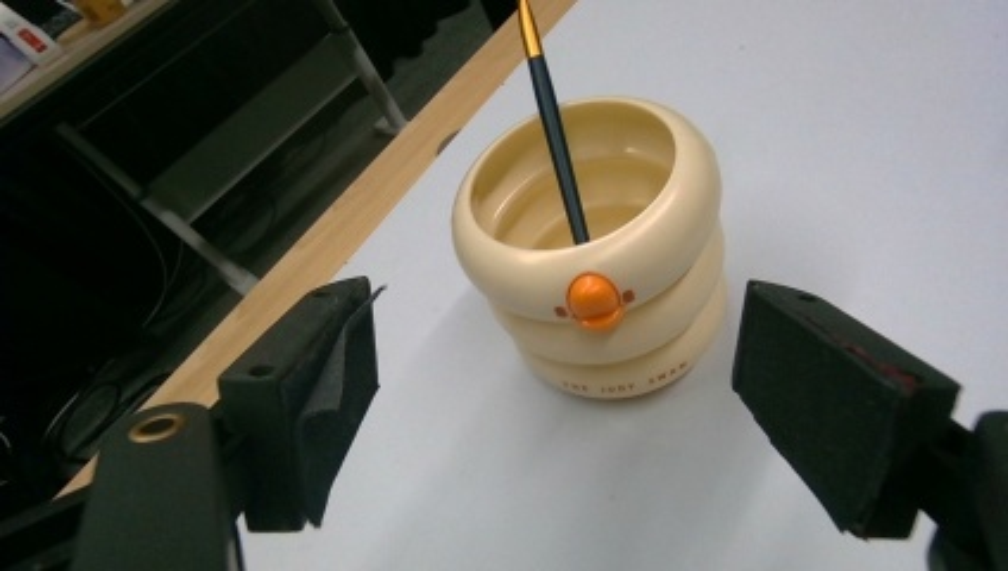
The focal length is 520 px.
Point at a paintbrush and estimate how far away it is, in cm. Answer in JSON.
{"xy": [531, 34], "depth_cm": 21.5}
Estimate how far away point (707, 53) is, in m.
0.36
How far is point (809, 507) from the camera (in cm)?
18.7
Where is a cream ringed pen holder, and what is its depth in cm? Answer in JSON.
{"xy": [607, 303], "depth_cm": 16.6}
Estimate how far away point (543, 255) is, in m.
0.17
